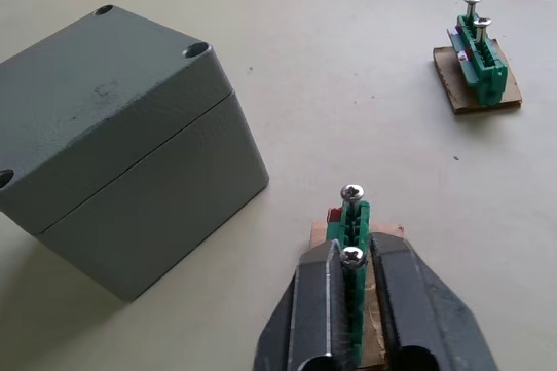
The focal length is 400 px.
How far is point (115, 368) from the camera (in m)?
0.119
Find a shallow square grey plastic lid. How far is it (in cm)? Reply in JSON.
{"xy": [100, 93], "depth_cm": 11.0}
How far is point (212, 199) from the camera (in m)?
0.138
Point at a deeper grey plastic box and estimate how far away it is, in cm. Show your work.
Location: (130, 155)
Opposite edges: (18, 223), (215, 54)
Size in pixels = √((215 - 18)² + (223 - 54)²) = 260 px
True size ≈ 6.8 cm
Depth = focal length × true size / size in pixels = 400 × 6.8 / 260 = 10.5 cm
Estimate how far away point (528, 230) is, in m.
0.125
